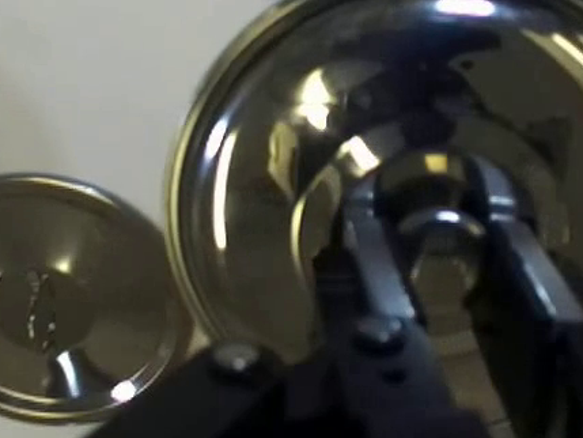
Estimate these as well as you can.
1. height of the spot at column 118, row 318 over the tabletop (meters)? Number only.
0.000
